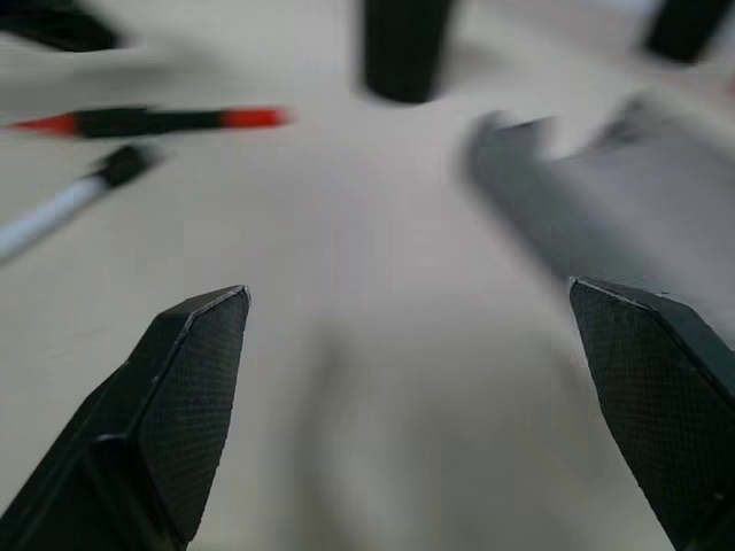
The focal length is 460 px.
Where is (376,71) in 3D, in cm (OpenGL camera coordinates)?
(0.8, 13.0, -28.9)

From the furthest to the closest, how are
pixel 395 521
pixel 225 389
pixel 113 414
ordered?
pixel 395 521 → pixel 225 389 → pixel 113 414

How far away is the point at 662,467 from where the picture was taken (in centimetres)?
6.9

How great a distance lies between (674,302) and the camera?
74mm

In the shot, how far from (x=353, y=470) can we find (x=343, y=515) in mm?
13

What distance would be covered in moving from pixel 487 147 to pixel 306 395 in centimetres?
15.3

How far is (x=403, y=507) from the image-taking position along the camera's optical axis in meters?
0.126

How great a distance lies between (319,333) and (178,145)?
15.0 cm

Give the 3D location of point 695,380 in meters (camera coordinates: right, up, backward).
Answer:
(0.045, -0.014, -0.061)

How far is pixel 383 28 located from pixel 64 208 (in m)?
0.197

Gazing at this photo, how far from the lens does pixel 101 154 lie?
23.5 centimetres

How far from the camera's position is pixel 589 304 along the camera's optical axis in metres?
0.093

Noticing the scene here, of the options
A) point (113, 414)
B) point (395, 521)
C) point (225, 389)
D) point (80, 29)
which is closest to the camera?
point (113, 414)

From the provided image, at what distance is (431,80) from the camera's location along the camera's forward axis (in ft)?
0.981

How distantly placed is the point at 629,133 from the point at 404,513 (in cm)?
24.7

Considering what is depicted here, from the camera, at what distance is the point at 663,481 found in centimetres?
6.8

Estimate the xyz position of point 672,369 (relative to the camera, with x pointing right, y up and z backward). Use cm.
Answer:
(4.6, -1.4, -6.6)

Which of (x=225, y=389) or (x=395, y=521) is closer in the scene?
(x=225, y=389)

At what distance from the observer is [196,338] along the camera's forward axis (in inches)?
2.83

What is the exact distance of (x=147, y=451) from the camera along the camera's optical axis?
0.187 ft

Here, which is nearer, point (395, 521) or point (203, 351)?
point (203, 351)

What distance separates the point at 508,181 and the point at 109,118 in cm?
20.9
